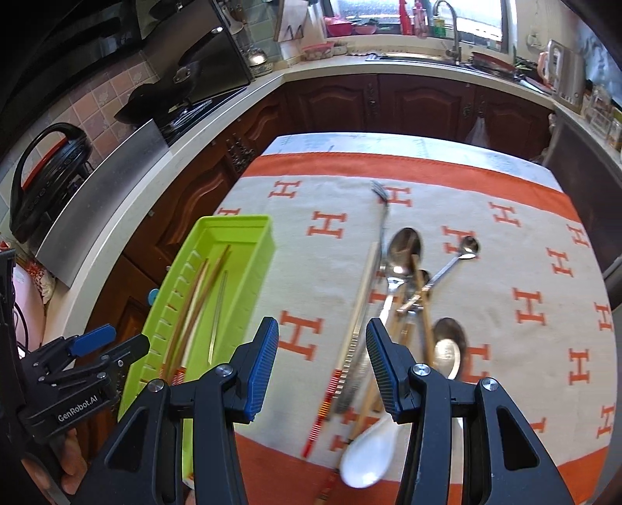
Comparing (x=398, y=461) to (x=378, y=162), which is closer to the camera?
(x=398, y=461)

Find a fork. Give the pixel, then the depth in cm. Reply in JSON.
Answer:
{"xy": [384, 197], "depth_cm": 32.3}

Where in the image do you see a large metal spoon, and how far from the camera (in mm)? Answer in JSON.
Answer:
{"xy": [404, 247], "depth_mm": 248}

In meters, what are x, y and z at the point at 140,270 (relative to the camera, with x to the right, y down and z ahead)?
(-0.339, 0.008, 0.351)

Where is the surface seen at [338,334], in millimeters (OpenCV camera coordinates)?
(16, 67, 230)

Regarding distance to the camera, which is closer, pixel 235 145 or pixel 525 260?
pixel 525 260

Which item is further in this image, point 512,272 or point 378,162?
point 378,162

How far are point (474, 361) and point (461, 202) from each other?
8.93 inches

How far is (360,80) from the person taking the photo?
65.5 centimetres

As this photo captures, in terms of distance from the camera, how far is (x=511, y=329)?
19.0 centimetres

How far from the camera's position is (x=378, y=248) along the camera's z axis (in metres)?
0.28

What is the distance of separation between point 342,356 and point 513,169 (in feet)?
1.57

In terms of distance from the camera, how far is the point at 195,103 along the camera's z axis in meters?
0.74

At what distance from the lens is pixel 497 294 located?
0.708 ft

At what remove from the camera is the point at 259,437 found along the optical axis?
18.0 centimetres

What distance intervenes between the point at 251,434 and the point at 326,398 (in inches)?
3.37

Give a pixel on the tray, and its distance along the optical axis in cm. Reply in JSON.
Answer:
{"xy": [233, 229], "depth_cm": 30.5}

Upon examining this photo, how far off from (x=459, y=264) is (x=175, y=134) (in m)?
0.65

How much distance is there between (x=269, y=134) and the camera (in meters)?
0.72

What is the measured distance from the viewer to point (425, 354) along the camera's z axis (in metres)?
0.20

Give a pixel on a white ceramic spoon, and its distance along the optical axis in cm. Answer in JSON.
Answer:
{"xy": [367, 453], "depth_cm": 14.8}

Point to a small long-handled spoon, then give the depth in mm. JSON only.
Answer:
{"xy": [467, 249], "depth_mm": 247}
